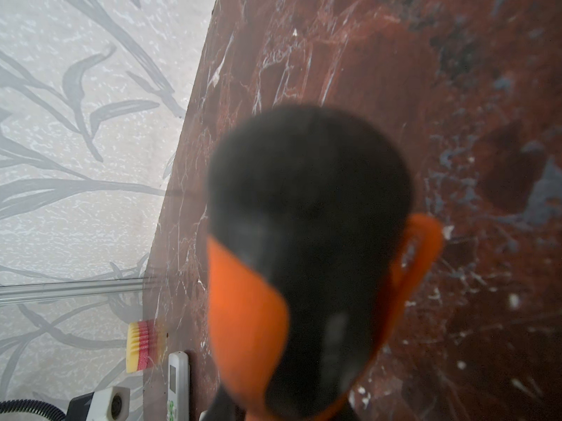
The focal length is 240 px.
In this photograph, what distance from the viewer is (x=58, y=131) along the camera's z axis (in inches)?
16.30

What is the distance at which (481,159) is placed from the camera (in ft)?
0.26

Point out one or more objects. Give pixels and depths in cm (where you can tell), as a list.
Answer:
- screen (173, 378): 30.0 cm
- orange-handled screwdriver (247, 309)

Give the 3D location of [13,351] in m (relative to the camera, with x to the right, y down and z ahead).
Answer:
(-0.661, 0.326, 0.569)

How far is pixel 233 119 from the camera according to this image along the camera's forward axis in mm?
246

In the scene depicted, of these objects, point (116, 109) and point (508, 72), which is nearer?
point (508, 72)

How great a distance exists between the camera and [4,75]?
341mm

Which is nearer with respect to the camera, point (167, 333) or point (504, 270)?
point (504, 270)

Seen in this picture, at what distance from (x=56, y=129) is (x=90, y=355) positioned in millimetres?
565

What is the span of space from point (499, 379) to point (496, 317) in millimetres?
17

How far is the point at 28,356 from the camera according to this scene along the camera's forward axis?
0.58 metres

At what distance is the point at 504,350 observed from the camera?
0.231 feet

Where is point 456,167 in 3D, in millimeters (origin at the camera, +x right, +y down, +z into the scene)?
(61, -14, 84)

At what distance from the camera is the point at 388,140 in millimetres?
105

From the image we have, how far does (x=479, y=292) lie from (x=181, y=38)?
471 mm

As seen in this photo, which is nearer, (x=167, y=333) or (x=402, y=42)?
(x=402, y=42)

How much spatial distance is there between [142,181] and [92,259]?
0.31 meters

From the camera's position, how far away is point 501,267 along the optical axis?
72 mm
